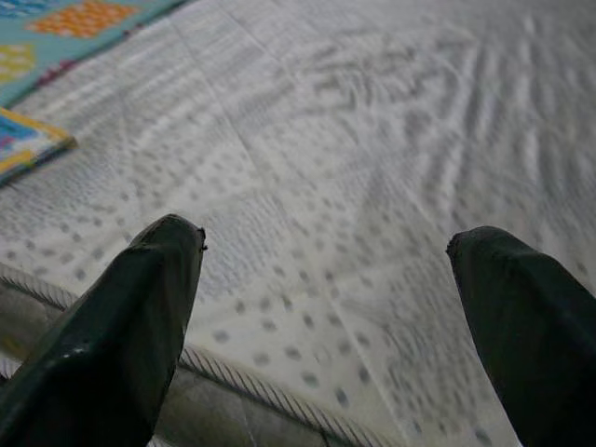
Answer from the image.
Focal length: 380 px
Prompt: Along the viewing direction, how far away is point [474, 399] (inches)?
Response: 7.5 inches

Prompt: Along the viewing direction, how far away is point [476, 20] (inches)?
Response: 23.1 inches

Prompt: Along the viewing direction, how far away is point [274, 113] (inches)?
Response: 15.1 inches

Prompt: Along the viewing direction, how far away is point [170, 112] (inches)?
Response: 15.1 inches

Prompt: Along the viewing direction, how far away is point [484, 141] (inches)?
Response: 13.8 inches

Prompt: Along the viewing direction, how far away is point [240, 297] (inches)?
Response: 9.1 inches

